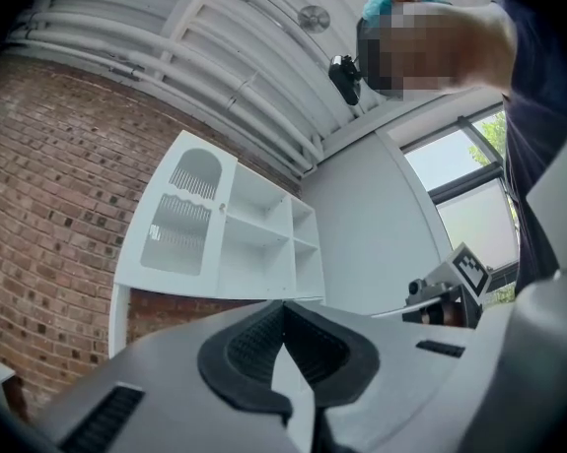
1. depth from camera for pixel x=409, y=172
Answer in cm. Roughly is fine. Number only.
96
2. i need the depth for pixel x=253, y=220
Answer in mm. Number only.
1002
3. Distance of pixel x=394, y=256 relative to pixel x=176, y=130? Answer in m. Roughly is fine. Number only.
1.80
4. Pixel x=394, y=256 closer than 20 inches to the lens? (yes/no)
no
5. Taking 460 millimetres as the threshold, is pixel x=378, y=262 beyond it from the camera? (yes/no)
yes
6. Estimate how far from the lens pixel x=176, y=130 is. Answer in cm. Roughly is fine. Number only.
82
